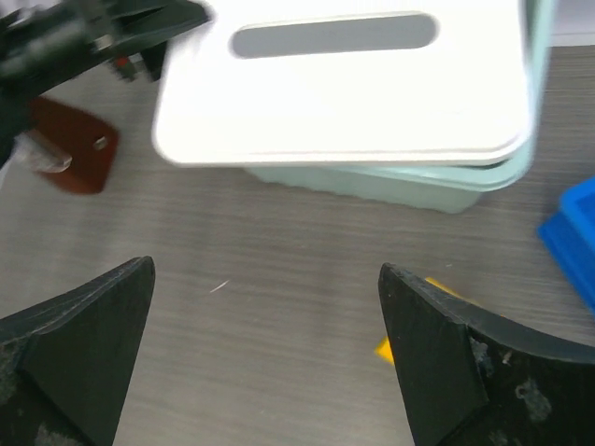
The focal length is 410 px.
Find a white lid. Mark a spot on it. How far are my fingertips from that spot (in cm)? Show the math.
Where the fingertips would meet: pixel (262, 271), depth ≈ 14.9 cm
White lid: pixel (399, 90), depth ≈ 31.4 cm
Ahead = object depth − fingertip depth = 31.4 − 14.9 = 16.5 cm
Right of the fingertips ≈ 10.3 cm
Down from the fingertips ≈ -12.2 cm
Distance = √(ahead² + right² + down²) = √(16.5² + 10.3² + (-12.2)²) = 23.0 cm
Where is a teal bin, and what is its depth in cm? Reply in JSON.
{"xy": [457, 182], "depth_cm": 29.6}
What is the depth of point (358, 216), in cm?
46.0
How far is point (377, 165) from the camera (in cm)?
31.4
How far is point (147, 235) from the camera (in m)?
0.537
